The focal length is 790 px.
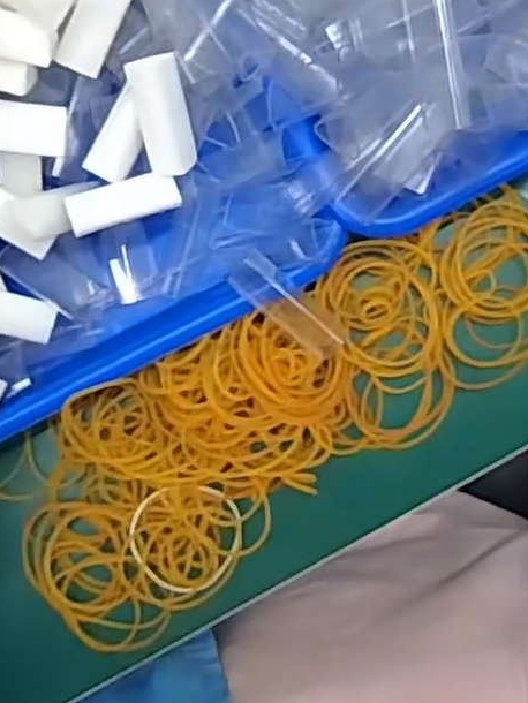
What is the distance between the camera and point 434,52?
0.313 meters

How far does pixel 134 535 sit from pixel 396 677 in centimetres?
12.9

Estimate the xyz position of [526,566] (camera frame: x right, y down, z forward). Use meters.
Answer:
(0.121, 0.098, 0.368)

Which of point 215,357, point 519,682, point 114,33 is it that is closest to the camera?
point 519,682

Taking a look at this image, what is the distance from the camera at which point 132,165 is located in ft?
1.084

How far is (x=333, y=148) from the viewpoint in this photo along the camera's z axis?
0.336m

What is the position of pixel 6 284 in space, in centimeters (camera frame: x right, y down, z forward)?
(-11.4, -3.1, 35.4)

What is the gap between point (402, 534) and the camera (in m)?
0.452

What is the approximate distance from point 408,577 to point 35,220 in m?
0.241

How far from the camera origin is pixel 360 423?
1.174 feet

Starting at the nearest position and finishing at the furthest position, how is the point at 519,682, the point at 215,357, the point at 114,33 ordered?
the point at 519,682, the point at 114,33, the point at 215,357

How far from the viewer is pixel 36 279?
0.357 m

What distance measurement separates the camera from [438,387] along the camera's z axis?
0.359 metres

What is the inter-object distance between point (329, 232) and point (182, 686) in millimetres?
198

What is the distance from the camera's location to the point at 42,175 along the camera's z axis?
0.341 meters

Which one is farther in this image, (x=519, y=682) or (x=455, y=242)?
(x=455, y=242)

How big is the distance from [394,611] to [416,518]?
11.9cm

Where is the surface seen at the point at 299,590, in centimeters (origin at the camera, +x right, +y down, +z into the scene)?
(1.8, 12.0, 41.0)

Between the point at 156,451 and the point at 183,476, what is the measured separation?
0.017 meters

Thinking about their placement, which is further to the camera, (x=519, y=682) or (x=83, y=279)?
(x=83, y=279)

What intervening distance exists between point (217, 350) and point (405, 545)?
17.1 cm

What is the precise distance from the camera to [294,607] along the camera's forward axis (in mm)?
392
